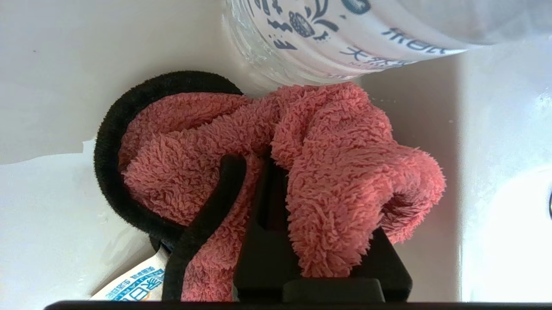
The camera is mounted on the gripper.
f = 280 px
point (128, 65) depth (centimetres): 13
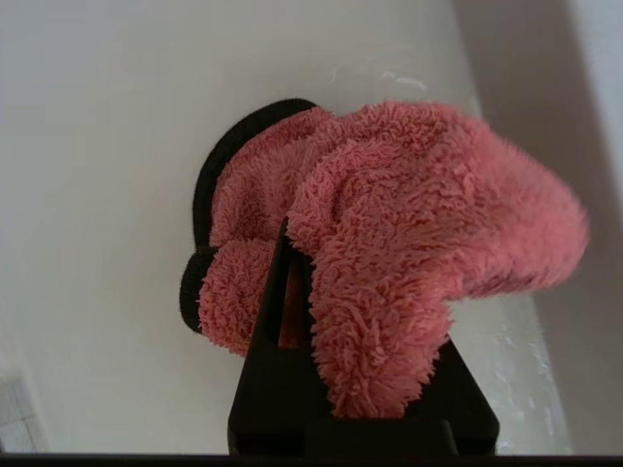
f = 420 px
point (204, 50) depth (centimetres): 18
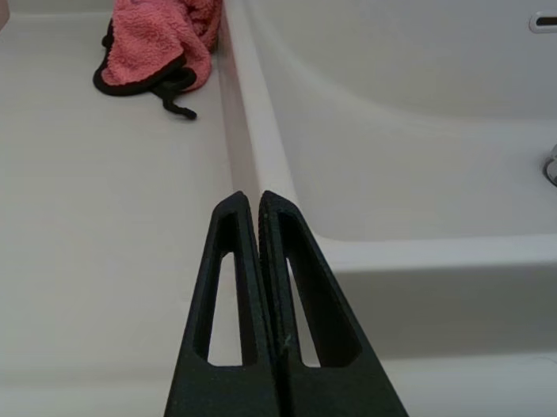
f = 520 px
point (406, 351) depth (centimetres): 22
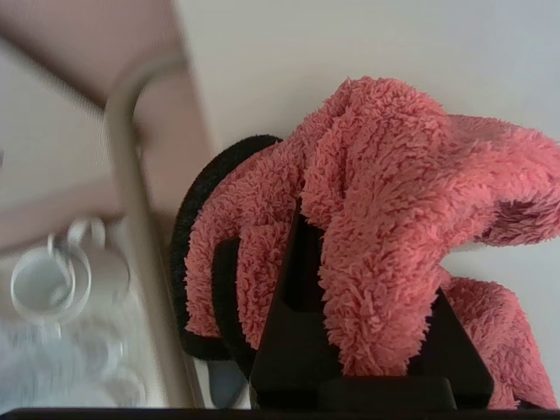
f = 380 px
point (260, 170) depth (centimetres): 11
